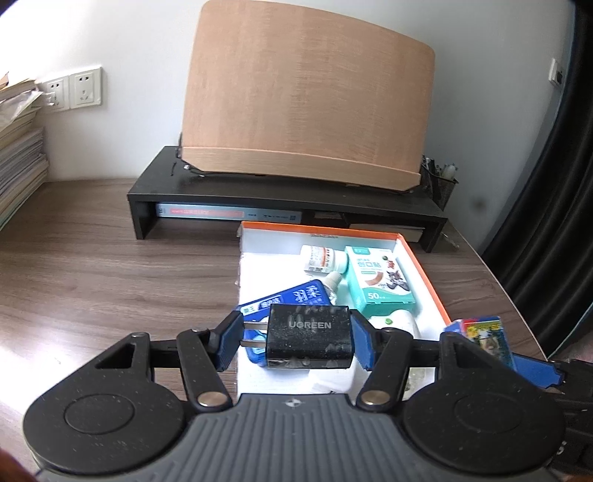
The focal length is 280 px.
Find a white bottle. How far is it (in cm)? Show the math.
Location: (318, 258)
Opposite edges: (301, 257), (347, 262)
Size in the image = √((347 - 301)² + (262 - 257)²) = 46 px
True size ≈ 6.0 cm
Depth = focal length × true size / size in the image = 280 × 6.0 / 46 = 36.5 cm
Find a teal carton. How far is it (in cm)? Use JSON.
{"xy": [377, 285], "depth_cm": 31.6}
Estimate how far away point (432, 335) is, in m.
0.290
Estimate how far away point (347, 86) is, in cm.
35.4
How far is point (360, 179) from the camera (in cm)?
40.8
